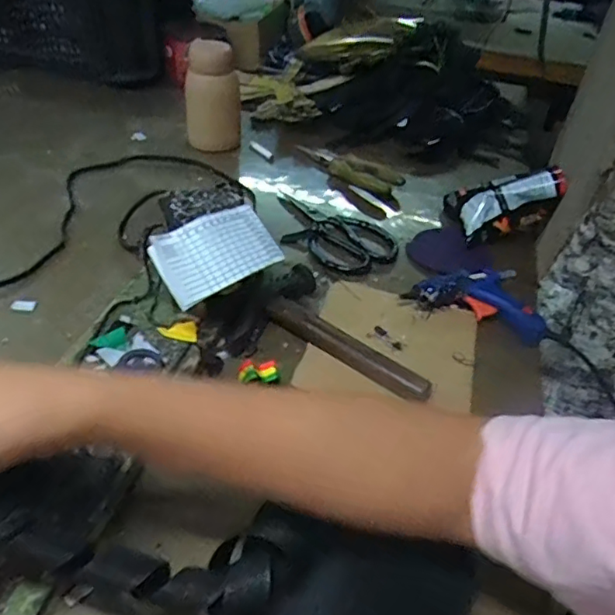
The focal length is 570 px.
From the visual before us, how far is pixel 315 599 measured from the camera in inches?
13.73

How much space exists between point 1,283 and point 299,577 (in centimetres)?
43.5

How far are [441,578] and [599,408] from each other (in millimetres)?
328

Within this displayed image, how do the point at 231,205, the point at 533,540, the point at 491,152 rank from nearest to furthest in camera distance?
the point at 533,540
the point at 231,205
the point at 491,152

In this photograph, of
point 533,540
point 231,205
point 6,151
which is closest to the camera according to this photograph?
point 533,540

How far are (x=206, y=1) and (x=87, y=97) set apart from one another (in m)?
0.361

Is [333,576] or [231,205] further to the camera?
[231,205]

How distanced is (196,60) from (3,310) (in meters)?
0.430

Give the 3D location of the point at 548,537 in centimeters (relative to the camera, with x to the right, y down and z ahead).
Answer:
(11.2, 10.7, 26.5)

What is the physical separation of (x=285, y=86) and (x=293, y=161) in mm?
201

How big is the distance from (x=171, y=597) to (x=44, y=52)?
964 millimetres

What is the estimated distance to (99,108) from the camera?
85.1cm

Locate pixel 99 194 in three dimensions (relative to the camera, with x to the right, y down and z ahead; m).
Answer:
(-0.258, -0.140, 0.707)

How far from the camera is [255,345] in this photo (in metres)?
0.538

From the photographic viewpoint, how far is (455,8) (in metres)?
1.505

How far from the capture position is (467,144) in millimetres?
895

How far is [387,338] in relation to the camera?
55.0 centimetres

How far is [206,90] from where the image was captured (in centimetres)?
79.0

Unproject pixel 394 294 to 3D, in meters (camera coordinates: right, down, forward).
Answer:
(0.093, -0.014, 0.604)

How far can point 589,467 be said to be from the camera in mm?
256

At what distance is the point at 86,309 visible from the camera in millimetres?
547

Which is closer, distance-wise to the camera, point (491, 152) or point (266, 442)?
point (266, 442)

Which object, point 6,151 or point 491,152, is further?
point 491,152
